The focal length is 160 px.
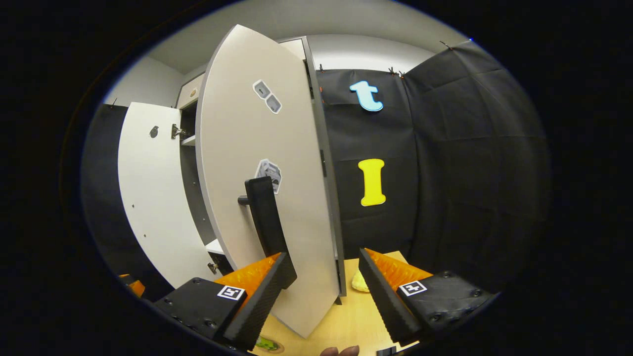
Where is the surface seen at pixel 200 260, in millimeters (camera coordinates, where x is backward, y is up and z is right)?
(-377, -313, -413)

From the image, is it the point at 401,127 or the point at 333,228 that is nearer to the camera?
the point at 333,228

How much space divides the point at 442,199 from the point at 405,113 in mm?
689

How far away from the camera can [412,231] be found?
95.4 cm

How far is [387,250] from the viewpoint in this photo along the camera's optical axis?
0.98 m

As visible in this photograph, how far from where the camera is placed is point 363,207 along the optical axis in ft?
3.14

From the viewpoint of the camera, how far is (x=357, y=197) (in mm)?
949

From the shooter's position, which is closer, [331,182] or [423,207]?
[331,182]

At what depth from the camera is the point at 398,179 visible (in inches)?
36.54

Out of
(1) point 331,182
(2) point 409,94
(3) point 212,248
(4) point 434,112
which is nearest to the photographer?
(1) point 331,182

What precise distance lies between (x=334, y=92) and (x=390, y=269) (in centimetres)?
109.3

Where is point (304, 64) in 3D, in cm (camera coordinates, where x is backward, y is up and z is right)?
(-30.8, 35.2, -3.3)

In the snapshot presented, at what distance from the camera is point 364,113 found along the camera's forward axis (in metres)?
0.90

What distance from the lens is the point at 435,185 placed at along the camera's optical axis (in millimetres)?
778

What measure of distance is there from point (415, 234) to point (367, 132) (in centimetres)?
87.2

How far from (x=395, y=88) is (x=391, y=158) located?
0.64m

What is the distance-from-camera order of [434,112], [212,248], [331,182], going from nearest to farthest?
1. [331,182]
2. [212,248]
3. [434,112]

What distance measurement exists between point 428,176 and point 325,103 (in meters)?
0.84

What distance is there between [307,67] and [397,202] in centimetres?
97.3

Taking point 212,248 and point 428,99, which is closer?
point 212,248

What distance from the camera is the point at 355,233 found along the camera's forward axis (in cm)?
97.3

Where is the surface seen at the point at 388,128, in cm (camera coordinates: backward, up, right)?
(-90.4, 39.3, 46.0)

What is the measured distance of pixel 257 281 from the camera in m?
0.09
